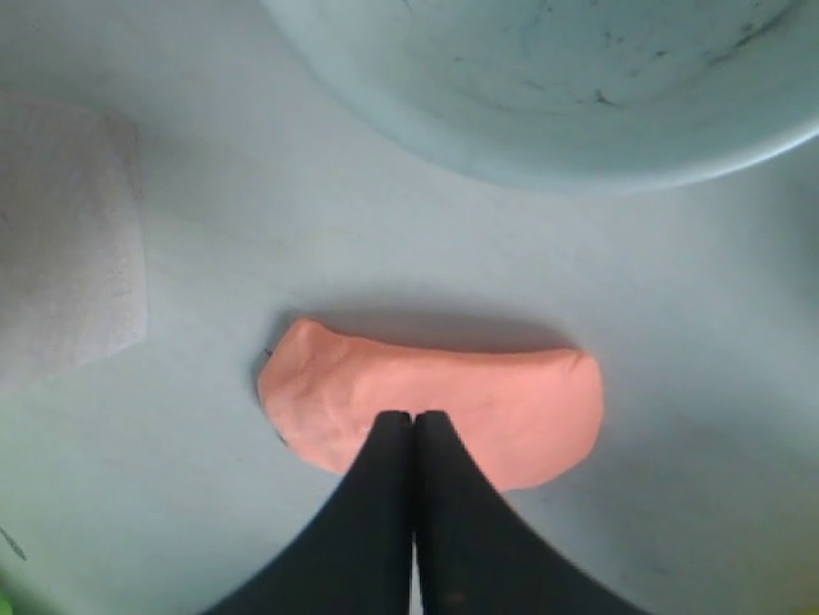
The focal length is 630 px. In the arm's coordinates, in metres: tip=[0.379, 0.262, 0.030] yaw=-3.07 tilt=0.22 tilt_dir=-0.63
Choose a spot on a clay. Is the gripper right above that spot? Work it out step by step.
Clay: pixel (511, 390)
Where the gripper would land: (437, 384)
Offset right in the picture: about 0.018 m
Offset up in the picture: about 0.000 m
Picture right, in the arm's axes = (cos(yaw), sin(yaw)) = (cos(-3.07), sin(-3.07)) = (-0.997, -0.072)
Picture up, in the arm's axes = (-sin(yaw), cos(yaw)) = (0.072, -0.997)
Move = offset right * picture right + offset up * picture up = 0.018 * (-0.997, -0.072) + 0.000 * (0.072, -0.997) = (-0.018, -0.001) m
New position = tip + move = (0.379, 0.262) + (-0.018, -0.001) = (0.361, 0.261) m
Length of the move = sqrt((-0.018)^2 + (-0.001)^2) = 0.018 m
Lined up (within 0.02 m)? 0.018 < 0.02, so yes
